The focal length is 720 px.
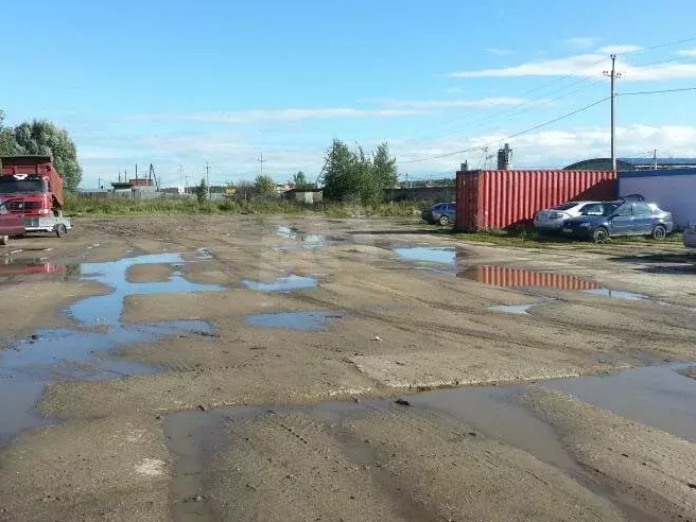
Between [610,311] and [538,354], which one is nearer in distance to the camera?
[538,354]

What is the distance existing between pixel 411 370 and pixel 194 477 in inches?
126

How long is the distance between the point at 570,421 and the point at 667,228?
81.4ft

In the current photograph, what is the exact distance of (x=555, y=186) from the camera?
32732 millimetres

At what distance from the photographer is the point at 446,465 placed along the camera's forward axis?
196 inches

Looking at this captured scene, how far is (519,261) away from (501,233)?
445 inches

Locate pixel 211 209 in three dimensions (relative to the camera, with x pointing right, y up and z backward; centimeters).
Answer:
(-1255, 473, -6605)

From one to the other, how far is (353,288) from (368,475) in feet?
29.6

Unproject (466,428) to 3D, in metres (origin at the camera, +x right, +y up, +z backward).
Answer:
(0.93, -1.32, -5.77)

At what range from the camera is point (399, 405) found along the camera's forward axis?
20.7 ft

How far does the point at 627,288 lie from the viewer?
14.2m

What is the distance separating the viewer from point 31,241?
27511 millimetres

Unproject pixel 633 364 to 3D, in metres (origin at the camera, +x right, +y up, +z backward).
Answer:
(3.08, -1.11, -7.95)

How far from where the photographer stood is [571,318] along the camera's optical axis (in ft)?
34.7

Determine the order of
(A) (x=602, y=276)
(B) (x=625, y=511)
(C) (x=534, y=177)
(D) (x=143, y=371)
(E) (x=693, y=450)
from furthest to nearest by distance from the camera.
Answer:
(C) (x=534, y=177), (A) (x=602, y=276), (D) (x=143, y=371), (E) (x=693, y=450), (B) (x=625, y=511)

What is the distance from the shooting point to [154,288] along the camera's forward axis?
13.6 meters

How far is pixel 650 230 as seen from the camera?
27732 mm

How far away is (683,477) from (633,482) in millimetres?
364

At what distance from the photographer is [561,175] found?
32826 millimetres

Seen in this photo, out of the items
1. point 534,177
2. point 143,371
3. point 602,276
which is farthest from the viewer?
point 534,177

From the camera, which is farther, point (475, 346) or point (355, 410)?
point (475, 346)

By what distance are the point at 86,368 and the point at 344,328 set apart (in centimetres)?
351

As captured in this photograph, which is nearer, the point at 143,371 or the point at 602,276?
the point at 143,371
